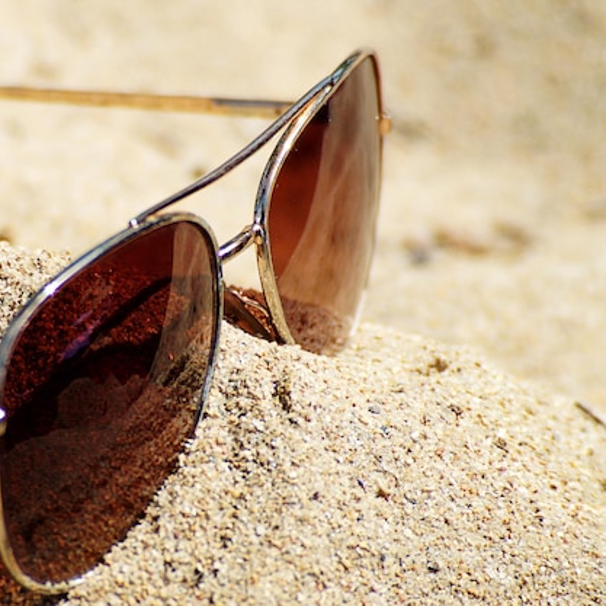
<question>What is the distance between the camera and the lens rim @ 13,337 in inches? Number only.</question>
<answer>7.1</answer>
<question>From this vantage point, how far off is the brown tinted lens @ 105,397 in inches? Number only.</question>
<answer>7.7</answer>
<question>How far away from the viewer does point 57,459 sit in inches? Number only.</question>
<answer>7.5</answer>
